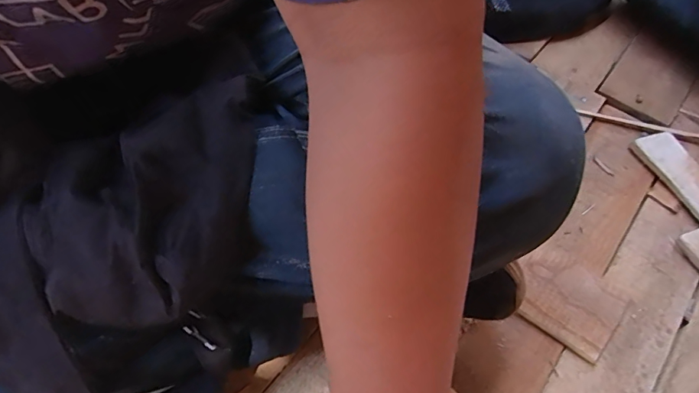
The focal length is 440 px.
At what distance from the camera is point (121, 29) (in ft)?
0.774

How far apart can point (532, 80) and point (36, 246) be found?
280 millimetres

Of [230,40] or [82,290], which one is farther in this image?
[230,40]

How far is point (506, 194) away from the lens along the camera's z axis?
200 millimetres

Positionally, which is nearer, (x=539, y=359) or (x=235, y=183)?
(x=235, y=183)

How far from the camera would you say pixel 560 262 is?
397 mm

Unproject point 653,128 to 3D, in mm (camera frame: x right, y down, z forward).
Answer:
(344, -77, 473)

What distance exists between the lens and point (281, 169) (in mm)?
239

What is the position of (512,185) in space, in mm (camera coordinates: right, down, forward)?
(76, -5, 200)

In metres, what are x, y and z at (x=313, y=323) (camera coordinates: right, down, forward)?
(-0.028, 0.101, 0.357)

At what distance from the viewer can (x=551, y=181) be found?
20.3cm

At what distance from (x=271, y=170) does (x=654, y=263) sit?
37.6 centimetres

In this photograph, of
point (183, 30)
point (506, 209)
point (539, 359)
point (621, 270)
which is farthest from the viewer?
point (621, 270)

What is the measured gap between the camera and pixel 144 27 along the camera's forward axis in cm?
24.3

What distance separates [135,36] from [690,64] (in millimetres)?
574

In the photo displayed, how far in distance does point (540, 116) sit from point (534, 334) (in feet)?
0.792

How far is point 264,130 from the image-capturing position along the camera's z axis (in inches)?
9.83

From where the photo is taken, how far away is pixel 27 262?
0.827ft

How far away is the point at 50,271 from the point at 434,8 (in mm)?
245

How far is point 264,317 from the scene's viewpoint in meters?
0.324

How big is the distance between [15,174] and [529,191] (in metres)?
0.291

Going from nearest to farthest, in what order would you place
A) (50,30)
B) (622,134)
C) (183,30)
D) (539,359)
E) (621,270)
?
(50,30), (183,30), (539,359), (621,270), (622,134)

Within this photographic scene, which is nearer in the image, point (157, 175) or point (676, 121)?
point (157, 175)
